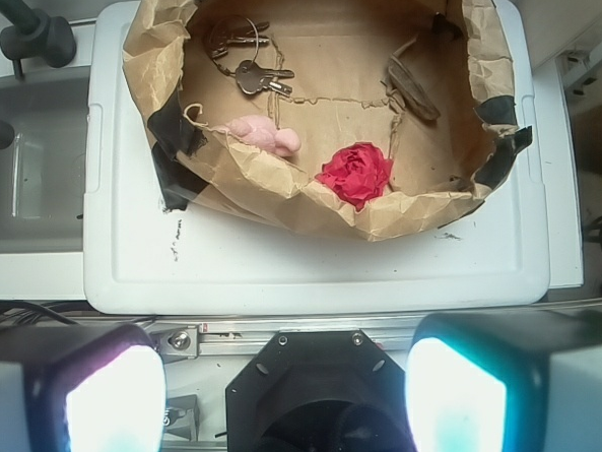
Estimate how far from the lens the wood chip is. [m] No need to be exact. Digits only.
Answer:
0.29
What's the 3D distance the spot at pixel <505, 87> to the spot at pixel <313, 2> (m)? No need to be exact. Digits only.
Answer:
0.19
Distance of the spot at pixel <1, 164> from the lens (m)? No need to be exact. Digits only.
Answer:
0.29
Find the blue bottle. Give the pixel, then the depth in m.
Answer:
No blue bottle in view
